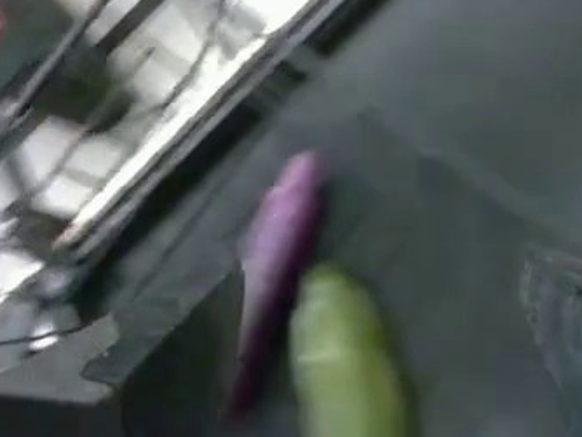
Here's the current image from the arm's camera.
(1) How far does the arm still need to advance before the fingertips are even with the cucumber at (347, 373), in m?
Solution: 0.113 m
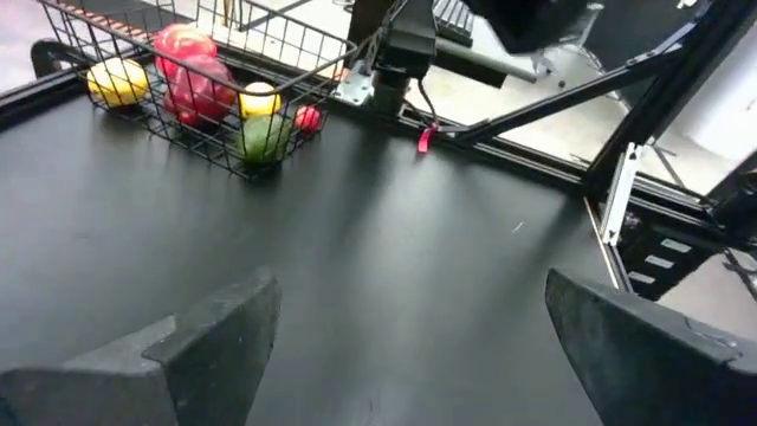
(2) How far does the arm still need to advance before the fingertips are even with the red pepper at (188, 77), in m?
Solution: 0.347 m
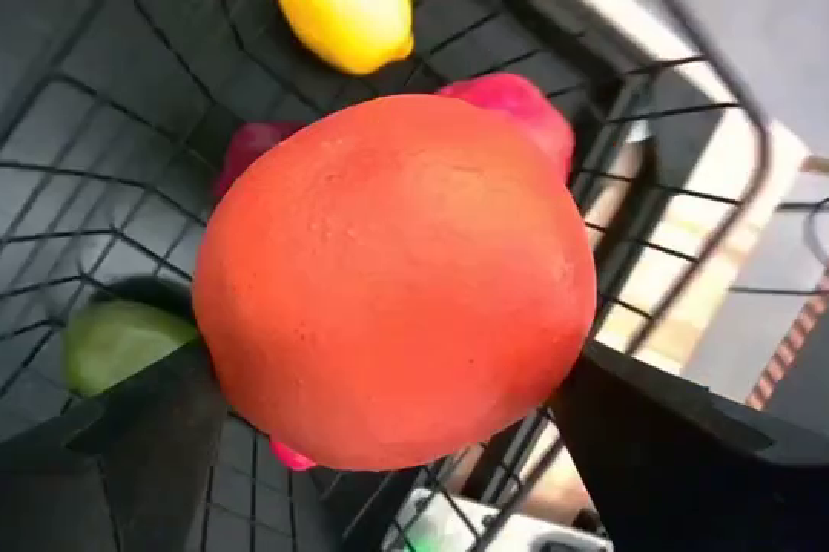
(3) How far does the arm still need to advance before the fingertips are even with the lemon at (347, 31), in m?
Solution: 0.158 m
